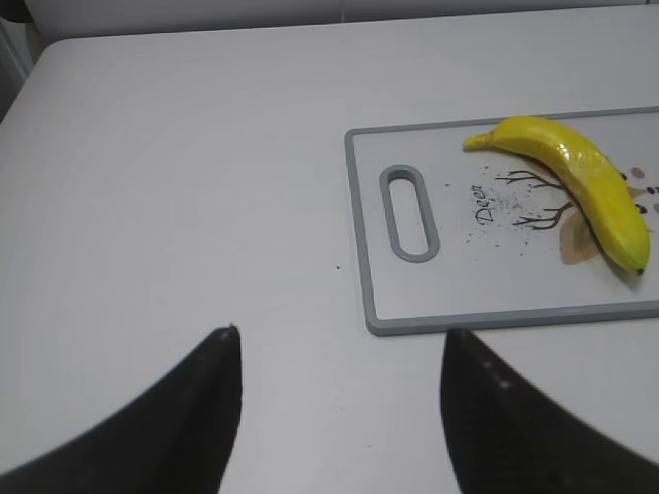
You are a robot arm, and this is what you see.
- The slot handle at column 407, row 213 or the board at column 412, row 298 — which is the hand nearer to?
A. the slot handle
B. the board
- B
